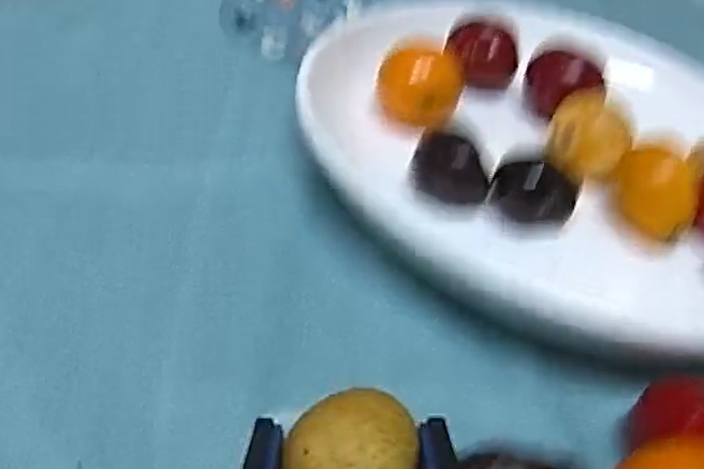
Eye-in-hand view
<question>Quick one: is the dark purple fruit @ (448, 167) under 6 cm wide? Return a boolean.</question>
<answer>true</answer>
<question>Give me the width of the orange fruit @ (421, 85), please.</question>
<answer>3.6 cm</answer>
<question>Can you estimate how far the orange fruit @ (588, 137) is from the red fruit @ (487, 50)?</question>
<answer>7.6 cm</answer>
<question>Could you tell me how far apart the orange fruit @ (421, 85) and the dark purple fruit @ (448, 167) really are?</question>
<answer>5.4 cm</answer>
